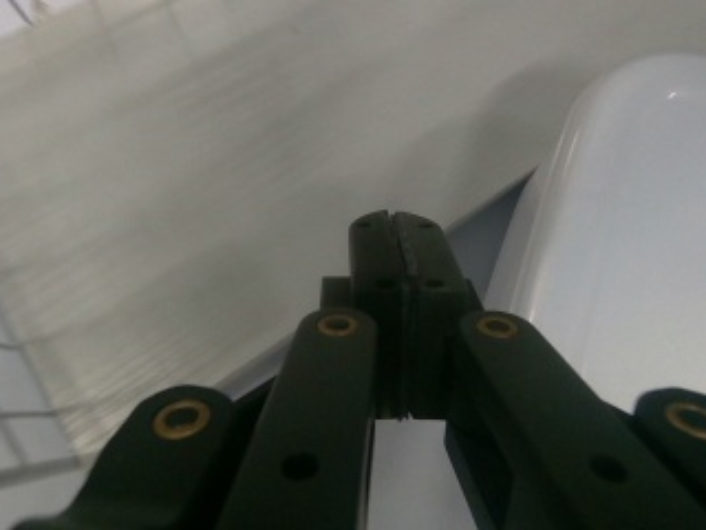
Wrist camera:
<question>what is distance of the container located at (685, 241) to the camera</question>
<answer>0.110 meters</answer>
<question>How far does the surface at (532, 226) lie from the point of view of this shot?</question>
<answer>0.110 meters</answer>
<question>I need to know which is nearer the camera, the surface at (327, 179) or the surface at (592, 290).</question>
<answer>The surface at (592, 290)</answer>
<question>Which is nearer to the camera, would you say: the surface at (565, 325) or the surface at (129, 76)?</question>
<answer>The surface at (565, 325)</answer>
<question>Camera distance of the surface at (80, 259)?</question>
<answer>0.155 meters</answer>
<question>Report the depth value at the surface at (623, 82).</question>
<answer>0.117 meters</answer>
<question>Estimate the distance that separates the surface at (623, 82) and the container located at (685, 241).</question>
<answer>0.042 meters</answer>
